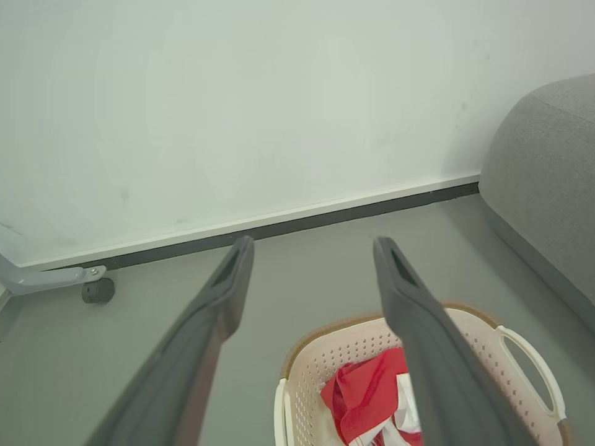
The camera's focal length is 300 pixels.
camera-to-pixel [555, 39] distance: 58.9 cm
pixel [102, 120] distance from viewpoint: 55.6 cm
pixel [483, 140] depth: 70.6 cm
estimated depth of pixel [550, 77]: 63.1 cm
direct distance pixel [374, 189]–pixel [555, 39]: 48.9 cm
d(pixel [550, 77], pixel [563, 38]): 7.6 cm
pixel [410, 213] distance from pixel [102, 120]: 70.5 cm
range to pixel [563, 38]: 59.0 cm
